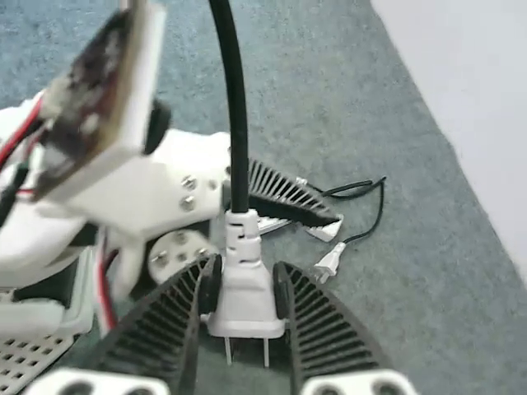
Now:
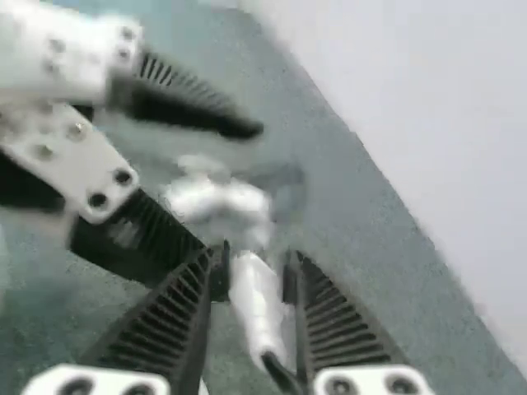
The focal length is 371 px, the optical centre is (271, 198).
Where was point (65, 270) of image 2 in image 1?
hidden
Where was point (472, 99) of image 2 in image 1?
out of view
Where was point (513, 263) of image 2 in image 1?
out of view
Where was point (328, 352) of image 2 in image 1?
on the gripper
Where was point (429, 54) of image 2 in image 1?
out of view
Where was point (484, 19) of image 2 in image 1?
out of view
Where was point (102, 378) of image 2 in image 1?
on the gripper
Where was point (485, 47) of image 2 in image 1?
out of view
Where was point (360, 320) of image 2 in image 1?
on the gripper
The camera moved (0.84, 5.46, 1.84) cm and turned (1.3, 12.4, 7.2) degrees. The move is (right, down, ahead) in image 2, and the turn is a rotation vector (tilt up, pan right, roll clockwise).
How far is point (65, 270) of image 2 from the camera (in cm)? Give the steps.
In image 1: hidden, so can't triangulate
Estimated depth ~ 28.3 cm
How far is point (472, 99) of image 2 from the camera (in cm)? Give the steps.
In image 1: out of view, so can't triangulate
Estimated depth ~ 44.1 cm
